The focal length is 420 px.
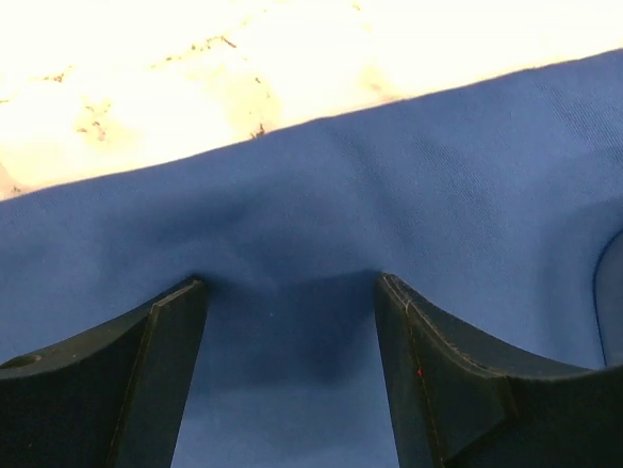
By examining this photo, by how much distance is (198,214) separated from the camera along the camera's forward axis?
143mm

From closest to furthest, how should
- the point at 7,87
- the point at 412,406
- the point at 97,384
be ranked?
1. the point at 97,384
2. the point at 412,406
3. the point at 7,87

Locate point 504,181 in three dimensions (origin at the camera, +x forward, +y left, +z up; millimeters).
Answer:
(146, -68, 18)

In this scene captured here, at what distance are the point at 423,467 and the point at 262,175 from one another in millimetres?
97

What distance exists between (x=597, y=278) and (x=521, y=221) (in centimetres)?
3.8

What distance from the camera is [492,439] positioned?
5.9 centimetres

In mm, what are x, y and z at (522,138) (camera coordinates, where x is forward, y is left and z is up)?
(145, -74, 33)

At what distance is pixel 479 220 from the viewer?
0.148m

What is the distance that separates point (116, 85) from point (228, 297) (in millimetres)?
82

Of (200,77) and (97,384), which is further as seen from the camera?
(200,77)

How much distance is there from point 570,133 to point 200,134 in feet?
0.423

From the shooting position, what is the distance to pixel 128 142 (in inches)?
5.63

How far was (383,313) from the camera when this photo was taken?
0.424ft

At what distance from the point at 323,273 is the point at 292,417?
0.187 ft

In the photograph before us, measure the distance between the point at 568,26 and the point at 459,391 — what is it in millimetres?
138

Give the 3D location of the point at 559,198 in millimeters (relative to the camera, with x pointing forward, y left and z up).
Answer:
(148, -89, 13)

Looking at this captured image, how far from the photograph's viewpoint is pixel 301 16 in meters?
0.139

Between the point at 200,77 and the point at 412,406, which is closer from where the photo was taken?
the point at 412,406

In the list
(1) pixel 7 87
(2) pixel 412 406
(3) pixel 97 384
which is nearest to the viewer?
(3) pixel 97 384

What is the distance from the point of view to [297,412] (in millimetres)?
158

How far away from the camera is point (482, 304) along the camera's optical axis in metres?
0.153

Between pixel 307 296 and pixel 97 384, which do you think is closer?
pixel 97 384

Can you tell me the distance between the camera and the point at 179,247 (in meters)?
0.146
